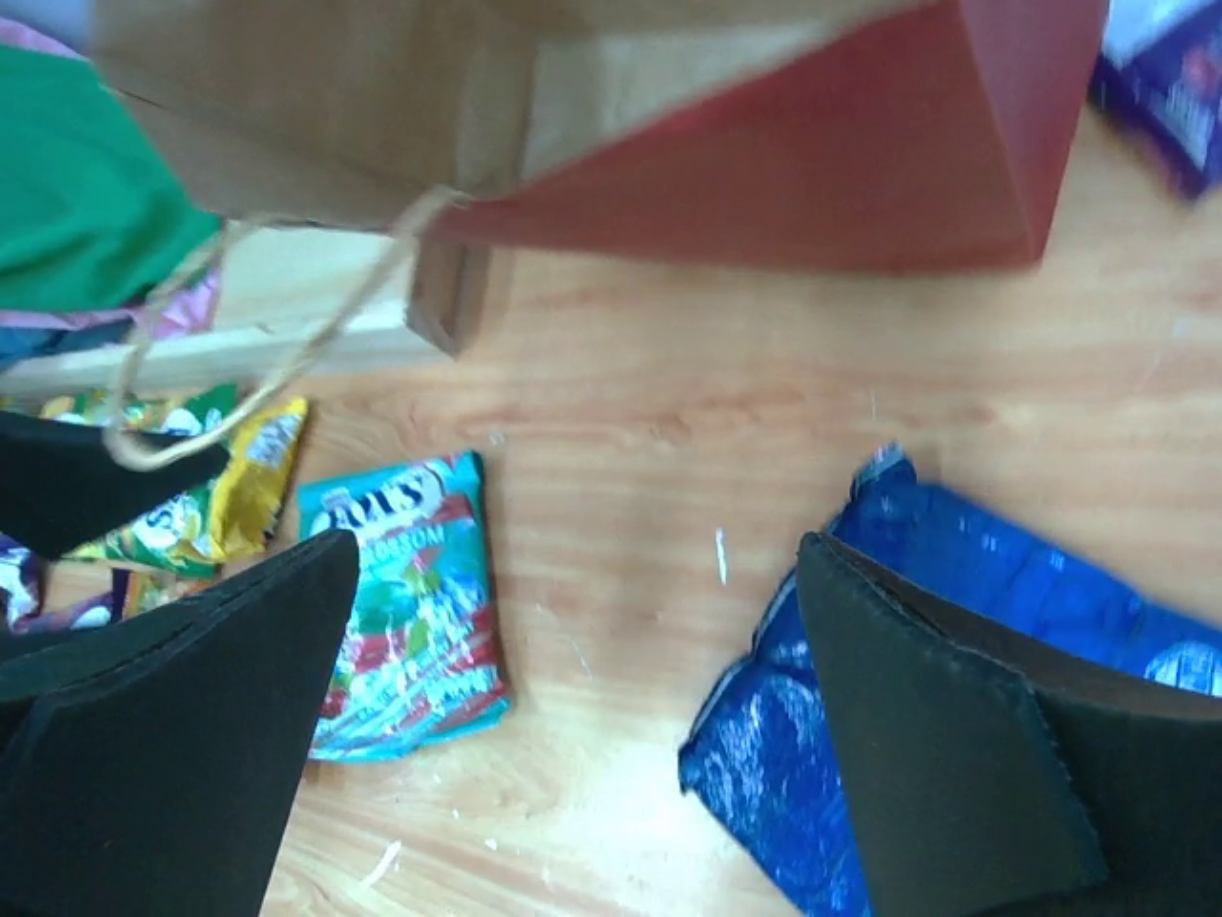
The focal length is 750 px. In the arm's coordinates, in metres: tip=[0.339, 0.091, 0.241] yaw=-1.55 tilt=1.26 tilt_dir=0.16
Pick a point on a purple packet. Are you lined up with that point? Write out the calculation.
Purple packet: pixel (1156, 85)
Spot straight below the gripper: (773, 650)
Error right in the image ≈ 0.187 m
Error up in the image ≈ 0.229 m
Image right, in the arm's axes = (cos(yaw), sin(yaw)) = (cos(-1.55), sin(-1.55)) = (0.021, -1.000)
Image up, in the arm's axes = (-sin(yaw), cos(yaw)) = (1.000, 0.021)
Move = error right × image right + error up × image up = 0.187 × (0.021, -1.000) + 0.229 × (1.000, 0.021) = (0.233, -0.182) m
Goal = tip + move = (0.339, 0.091) + (0.233, -0.182) = (0.572, -0.091) m
Length of the move = √(0.233² + (-0.182)²) = 0.296 m
Lined up (within 0.02 m)? 0.296 ≥ 0.02, so no
